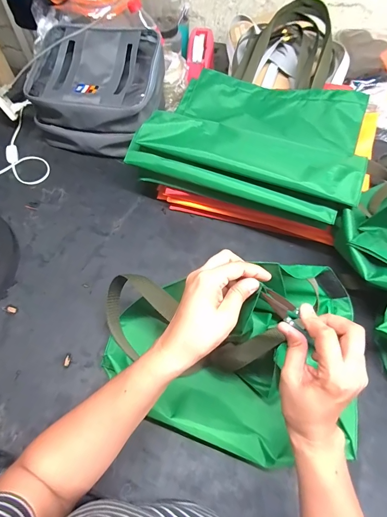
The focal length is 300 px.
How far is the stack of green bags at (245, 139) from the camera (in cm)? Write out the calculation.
Edge pixels: (135, 133), (361, 194)
Physical size ≈ 47.1 cm
Size in the image = sqrt((361 - 135)^2 + (194 - 133)^2) = 234 px
Distance = focal length * physical size / size in the image = 300 * 47.1 / 234 = 60.4 cm
